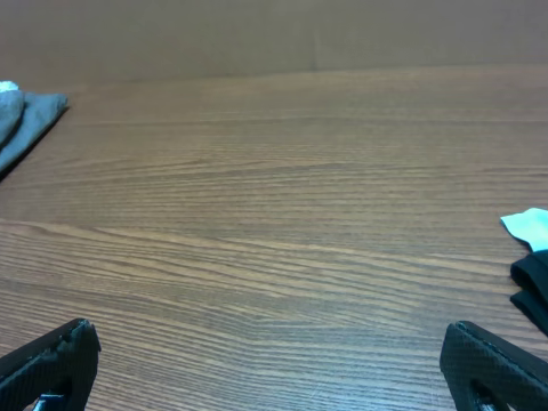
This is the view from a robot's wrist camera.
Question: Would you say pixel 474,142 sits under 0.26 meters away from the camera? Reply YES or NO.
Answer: NO

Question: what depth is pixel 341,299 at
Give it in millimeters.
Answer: 273 millimeters

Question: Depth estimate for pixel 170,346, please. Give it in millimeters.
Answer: 263 millimeters

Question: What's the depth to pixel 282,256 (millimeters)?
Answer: 313 millimeters

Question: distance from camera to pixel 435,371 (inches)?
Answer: 9 inches

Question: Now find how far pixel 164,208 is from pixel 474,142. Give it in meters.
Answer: 0.33 meters

